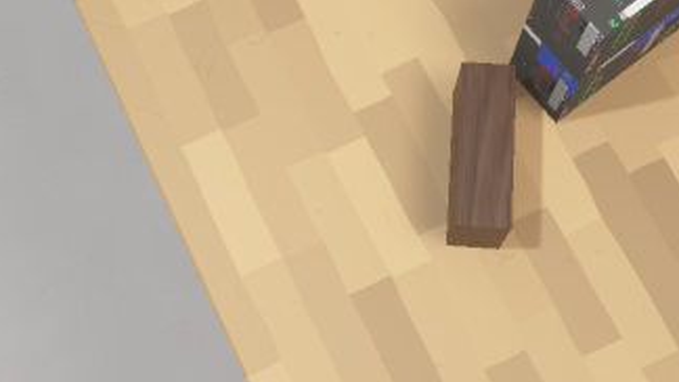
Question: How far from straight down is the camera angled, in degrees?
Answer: 16

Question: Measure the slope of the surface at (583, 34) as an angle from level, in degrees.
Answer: 89

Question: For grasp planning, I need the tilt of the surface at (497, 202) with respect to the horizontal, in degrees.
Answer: 0

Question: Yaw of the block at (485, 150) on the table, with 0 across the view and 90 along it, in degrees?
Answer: 86

